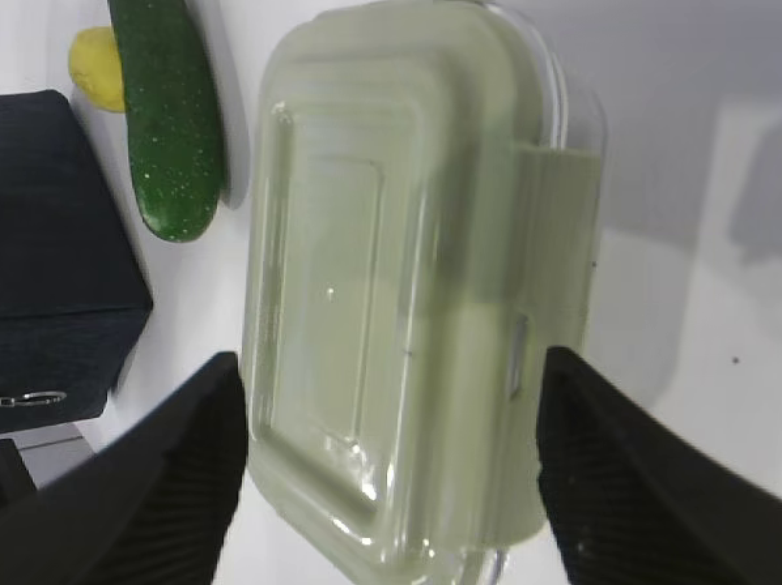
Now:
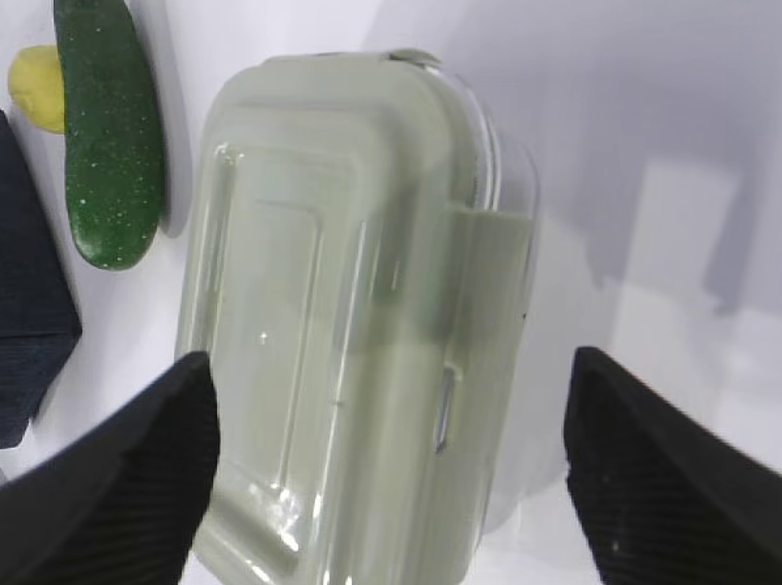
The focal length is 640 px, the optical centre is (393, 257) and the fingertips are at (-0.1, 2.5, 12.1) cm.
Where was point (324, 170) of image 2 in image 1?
[383, 120]
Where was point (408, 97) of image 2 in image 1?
[466, 37]
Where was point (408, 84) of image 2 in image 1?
[466, 23]
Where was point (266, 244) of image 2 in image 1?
[328, 202]
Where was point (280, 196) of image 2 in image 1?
[339, 151]
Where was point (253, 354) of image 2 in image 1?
[320, 311]
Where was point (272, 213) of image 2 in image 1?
[332, 169]
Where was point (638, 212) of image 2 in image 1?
[715, 150]
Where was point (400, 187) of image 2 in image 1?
[462, 132]
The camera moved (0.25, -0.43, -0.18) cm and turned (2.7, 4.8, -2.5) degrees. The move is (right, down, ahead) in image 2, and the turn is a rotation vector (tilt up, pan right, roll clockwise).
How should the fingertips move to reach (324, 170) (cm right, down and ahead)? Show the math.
Same point in image 1: (383, 120)
Lens distortion: small
Without the rotation = (383, 120) rotated by (-2.7, -4.8, 2.5) degrees = (335, 149)
Parallax in y = 149 − 170 = -21 px
Pixels from centre = 149 − 257 = -108 px
Depth = (focal length × move down − pixels from centre × move ahead) / parallax = (640 × (-0.43) − (-108) × (-0.18)) / (-21) = (-275.2 − 19.44) / (-21) = -294.64 / (-21) = 14.0 cm
Right of the camera = (x − centre x) × depth / focal length = (324 − 393) × 14.0 / 640 = -1.5 cm
Down from the camera = (y − centre y) × depth / focal length = (170 − 257) × 14.0 / 640 = -1.9 cm
From the fingertips = (right, down, depth) − fingertips = (-1.5, -1.9, 14.0) − (-0.1, 2.5, 12.1) = (-1.4, -4.4, 1.9) cm
Would closing now pinch that exact spot? no
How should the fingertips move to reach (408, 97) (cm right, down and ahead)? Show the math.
Same point in image 1: (466, 37)
Lens distortion: small
Without the rotation = (466, 37) rotated by (-2.7, -4.8, 2.5) degrees = (420, 74)
Parallax in y = 74 − 97 = -23 px
Pixels from centre = 74 − 257 = -183 px
Depth = (focal length × move down − pixels from centre × move ahead) / parallax = (640 × (-0.43) − (-183) × (-0.18)) / (-23) = (-275.2 − 32.94) / (-23) = -308.14 / (-23) = 13.4 cm
Right of the camera = (x − centre x) × depth / focal length = (408 − 393) × 13.4 / 640 = 0.3 cm
Down from the camera = (y − centre y) × depth / focal length = (97 − 257) × 13.4 / 640 = -3.4 cm
From the fingertips = (right, down, depth) − fingertips = (0.3, -3.4, 13.4) − (-0.1, 2.5, 12.1) = (0.4, -5.9, 1.3) cm
Would closing now pinch that exact spot? no
